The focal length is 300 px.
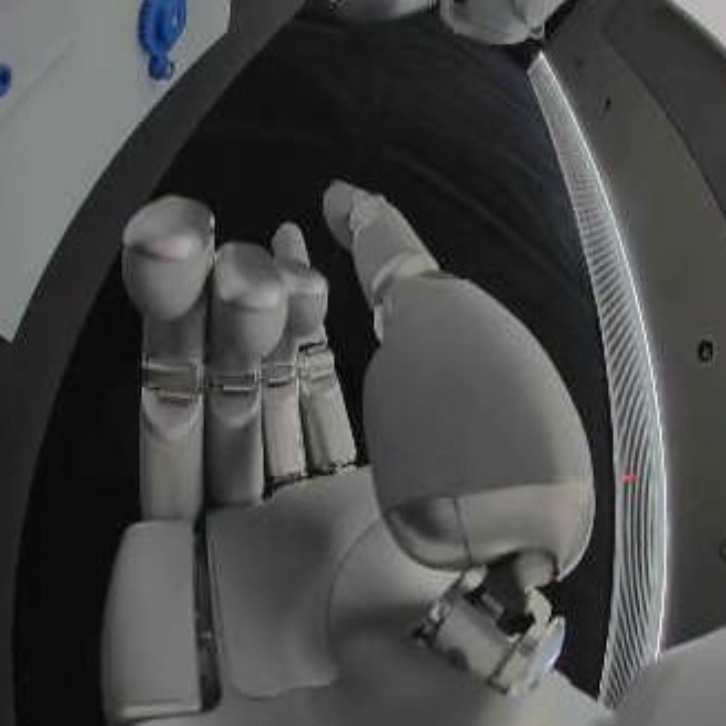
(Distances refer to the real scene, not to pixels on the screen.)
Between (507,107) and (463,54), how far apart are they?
469 mm

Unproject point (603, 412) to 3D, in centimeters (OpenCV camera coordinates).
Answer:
(138.0, 29.0, 141.1)

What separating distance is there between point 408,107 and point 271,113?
0.652 meters

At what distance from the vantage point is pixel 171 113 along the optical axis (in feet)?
0.855

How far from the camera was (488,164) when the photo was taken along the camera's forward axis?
1302mm

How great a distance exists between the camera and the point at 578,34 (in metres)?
1.676

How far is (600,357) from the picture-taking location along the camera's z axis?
60.79 inches

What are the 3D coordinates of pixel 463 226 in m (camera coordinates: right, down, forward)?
(0.399, -0.417, 1.073)

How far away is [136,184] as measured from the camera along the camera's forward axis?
256 mm

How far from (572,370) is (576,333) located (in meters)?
0.228

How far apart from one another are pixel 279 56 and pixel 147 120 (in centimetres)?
89.7

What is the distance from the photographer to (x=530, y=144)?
1.741m

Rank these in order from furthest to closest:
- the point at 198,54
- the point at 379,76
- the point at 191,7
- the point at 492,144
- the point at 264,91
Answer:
the point at 492,144, the point at 379,76, the point at 264,91, the point at 198,54, the point at 191,7

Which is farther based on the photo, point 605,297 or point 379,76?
point 605,297

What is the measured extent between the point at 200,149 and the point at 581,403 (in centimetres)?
179.8

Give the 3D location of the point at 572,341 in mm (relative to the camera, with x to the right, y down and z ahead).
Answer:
(1106, -48, 1359)

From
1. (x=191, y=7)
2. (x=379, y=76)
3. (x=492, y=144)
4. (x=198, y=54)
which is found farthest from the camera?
(x=492, y=144)

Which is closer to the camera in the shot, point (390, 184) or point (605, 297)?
point (390, 184)

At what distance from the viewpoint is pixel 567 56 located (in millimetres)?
1880

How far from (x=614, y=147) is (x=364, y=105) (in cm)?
203.9

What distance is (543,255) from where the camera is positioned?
1.383 m

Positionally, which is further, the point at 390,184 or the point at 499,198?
the point at 499,198

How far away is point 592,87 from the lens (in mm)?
1642
